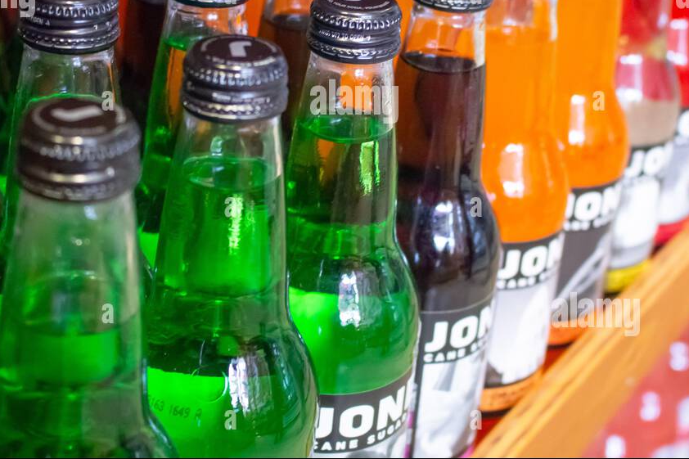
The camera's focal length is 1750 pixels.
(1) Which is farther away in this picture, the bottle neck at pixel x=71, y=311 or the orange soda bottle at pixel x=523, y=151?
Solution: the orange soda bottle
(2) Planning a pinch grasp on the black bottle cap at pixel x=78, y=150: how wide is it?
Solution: 3.1 cm
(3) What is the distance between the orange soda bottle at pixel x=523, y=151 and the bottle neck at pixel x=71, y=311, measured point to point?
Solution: 25.0 cm
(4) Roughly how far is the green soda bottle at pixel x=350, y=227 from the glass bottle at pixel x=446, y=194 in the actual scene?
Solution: 6.2 cm
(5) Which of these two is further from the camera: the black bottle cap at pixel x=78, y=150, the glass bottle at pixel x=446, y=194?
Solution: the glass bottle
